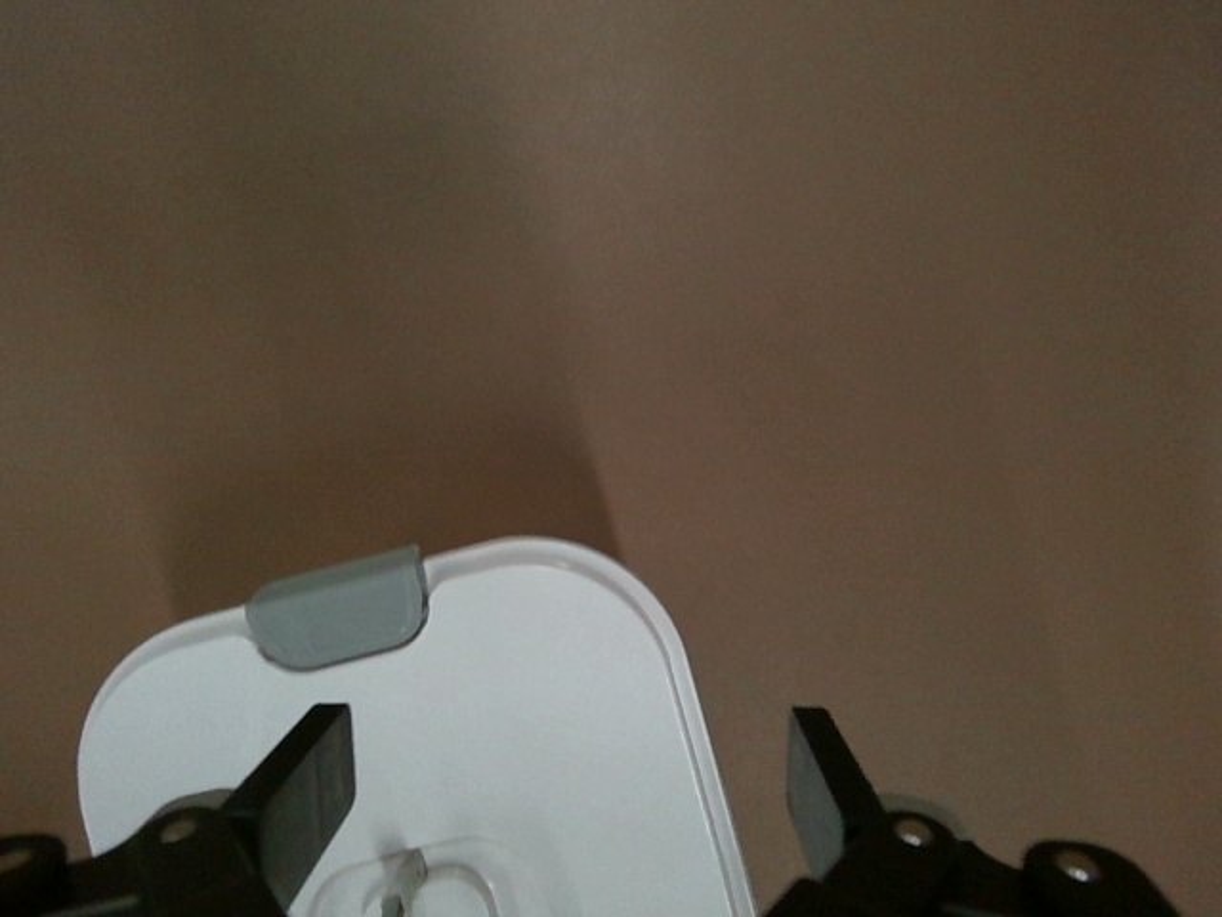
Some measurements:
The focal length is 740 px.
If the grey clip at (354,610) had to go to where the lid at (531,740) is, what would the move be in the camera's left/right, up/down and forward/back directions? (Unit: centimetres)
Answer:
right by 6.3 cm, down by 4.9 cm, forward by 0.7 cm
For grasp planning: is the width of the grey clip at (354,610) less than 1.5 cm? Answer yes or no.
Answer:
no
